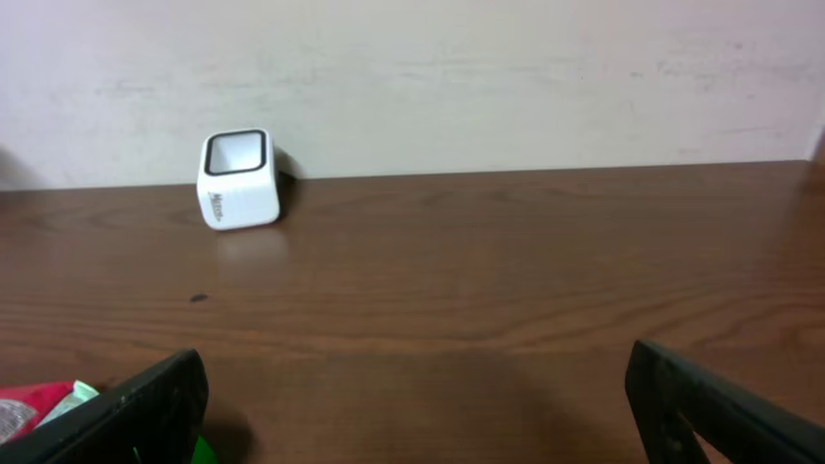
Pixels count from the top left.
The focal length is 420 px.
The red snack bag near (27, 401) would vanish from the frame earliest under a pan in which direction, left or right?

Right

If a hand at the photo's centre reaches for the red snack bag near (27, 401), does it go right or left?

Left

